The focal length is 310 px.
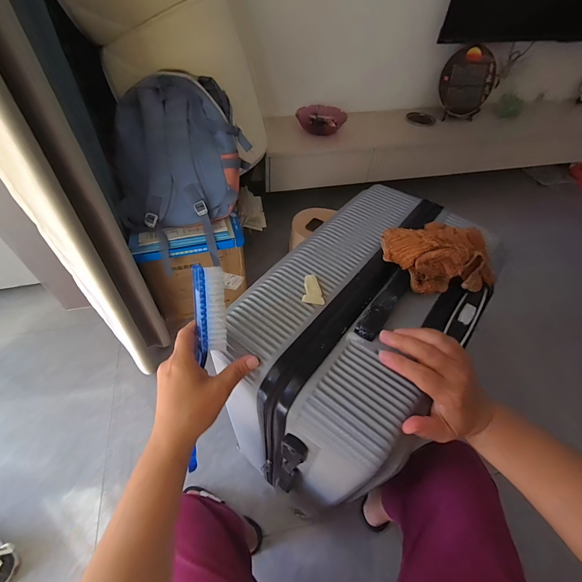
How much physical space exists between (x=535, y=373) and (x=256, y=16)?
1940mm

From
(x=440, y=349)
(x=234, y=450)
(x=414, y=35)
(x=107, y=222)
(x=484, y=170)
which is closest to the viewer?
(x=440, y=349)

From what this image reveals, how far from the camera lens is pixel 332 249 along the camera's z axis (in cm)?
47.4

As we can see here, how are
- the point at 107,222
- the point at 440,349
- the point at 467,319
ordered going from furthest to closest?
the point at 107,222 > the point at 467,319 > the point at 440,349

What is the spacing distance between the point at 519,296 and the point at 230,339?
64.99 inches

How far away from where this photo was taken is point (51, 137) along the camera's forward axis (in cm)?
53.9

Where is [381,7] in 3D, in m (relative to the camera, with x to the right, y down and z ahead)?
(0.367, -1.161, 1.281)

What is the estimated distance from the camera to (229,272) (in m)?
1.08

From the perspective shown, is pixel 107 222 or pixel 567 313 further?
pixel 567 313

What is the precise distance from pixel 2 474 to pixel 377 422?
4.115ft

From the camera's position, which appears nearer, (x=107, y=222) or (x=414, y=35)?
(x=107, y=222)

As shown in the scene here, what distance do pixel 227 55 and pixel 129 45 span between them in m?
0.33

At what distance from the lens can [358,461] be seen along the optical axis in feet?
1.01

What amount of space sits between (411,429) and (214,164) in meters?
0.83

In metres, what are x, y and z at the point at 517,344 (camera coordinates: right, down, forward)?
(1.027, 0.244, 1.454)

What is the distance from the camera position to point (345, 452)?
1.033 feet

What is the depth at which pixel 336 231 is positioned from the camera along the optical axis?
19.88 inches

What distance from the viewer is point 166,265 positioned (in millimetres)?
887

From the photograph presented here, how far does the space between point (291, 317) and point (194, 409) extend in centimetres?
15.5

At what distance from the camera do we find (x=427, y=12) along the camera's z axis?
1.28m

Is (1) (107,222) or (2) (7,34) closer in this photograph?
(2) (7,34)

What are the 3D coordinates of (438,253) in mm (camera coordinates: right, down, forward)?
(180, -45, 387)

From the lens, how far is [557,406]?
4.568ft
